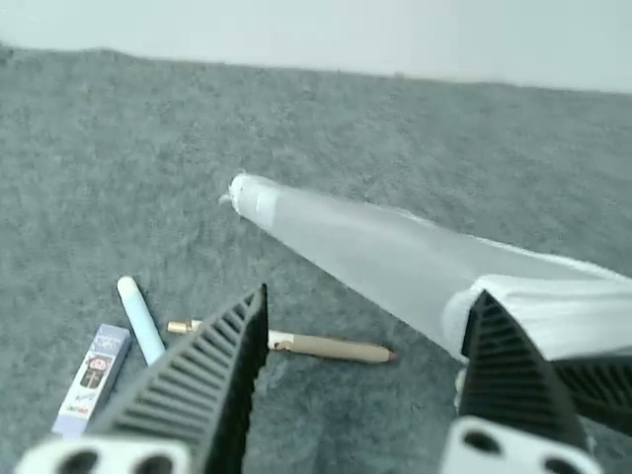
[INFO] the point at (199, 254) distance from viewpoint: 292 millimeters
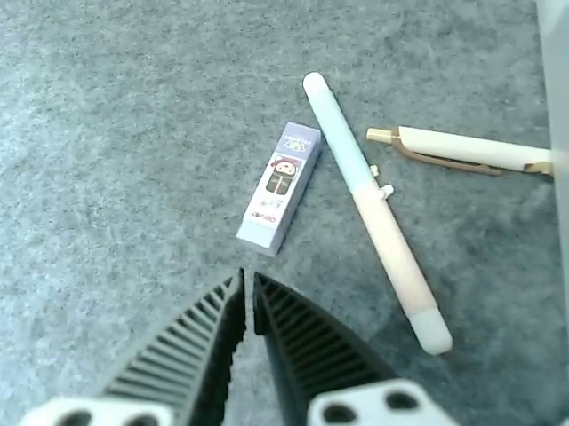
[INFO] the point at (438, 256) distance from viewpoint: 162 millimeters
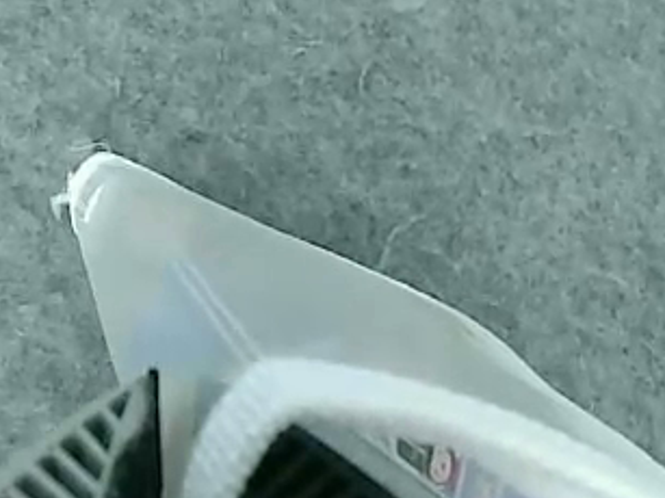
[INFO] the point at (230, 163) distance from viewpoint: 299 millimeters
